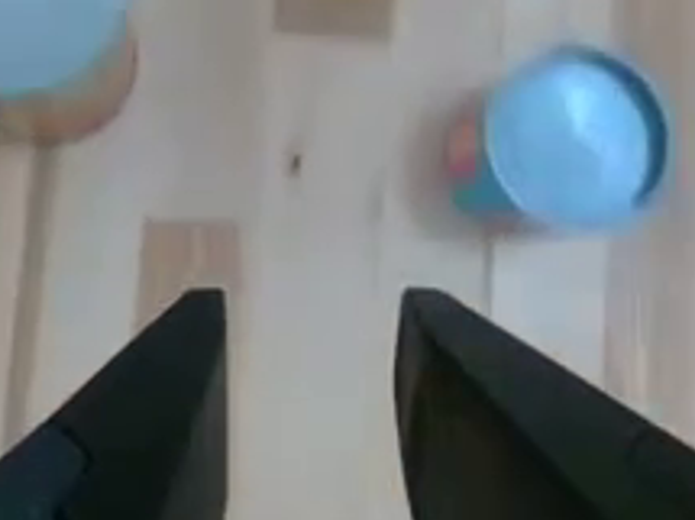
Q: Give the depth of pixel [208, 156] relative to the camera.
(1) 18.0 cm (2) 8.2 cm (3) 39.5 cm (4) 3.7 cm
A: 3
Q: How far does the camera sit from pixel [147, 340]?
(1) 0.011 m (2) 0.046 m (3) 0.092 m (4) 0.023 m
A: 3
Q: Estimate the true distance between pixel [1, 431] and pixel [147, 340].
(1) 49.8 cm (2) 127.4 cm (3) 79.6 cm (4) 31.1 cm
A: 4
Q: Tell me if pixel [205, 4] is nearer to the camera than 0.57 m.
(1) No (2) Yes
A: 2
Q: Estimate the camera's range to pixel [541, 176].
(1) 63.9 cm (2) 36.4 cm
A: 2
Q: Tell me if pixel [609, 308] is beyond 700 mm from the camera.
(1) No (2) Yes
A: 1
